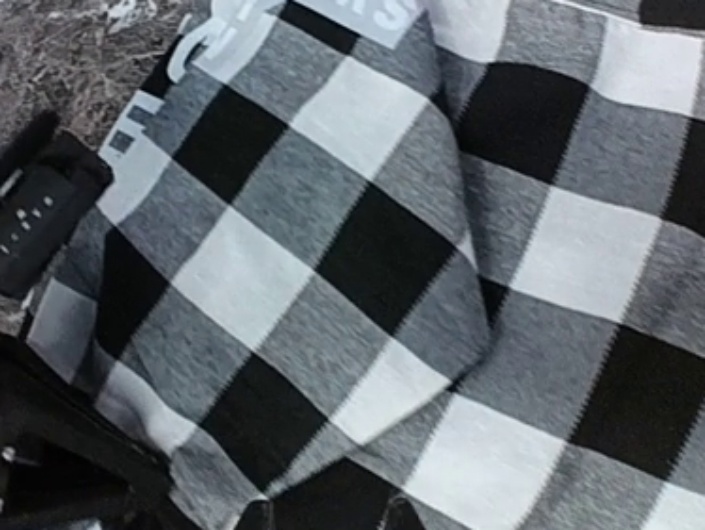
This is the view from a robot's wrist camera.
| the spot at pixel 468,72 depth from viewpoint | 0.23 meters |
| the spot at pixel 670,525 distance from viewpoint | 0.18 meters |
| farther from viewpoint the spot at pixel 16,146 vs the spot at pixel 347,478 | The spot at pixel 347,478 |
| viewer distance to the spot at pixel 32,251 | 0.18 meters |
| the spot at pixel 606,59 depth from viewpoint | 0.22 meters |
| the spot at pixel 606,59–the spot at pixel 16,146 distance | 0.20 meters |
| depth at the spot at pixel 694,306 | 0.19 meters |
